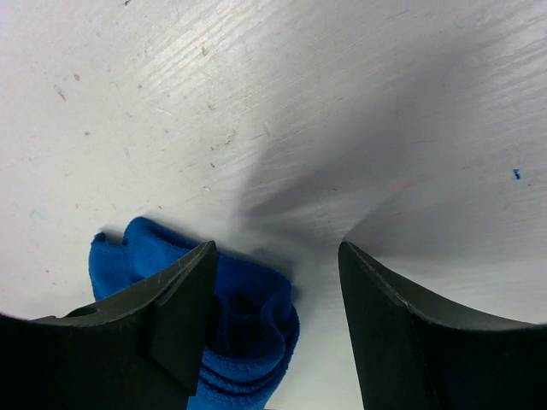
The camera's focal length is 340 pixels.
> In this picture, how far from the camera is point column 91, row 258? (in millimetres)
About 196 mm.
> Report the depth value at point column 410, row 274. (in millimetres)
146 mm or so.
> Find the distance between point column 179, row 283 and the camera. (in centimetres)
The camera is 9.7 cm from point column 179, row 283.
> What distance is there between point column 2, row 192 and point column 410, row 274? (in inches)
About 9.7 in.
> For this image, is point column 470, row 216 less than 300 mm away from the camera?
yes
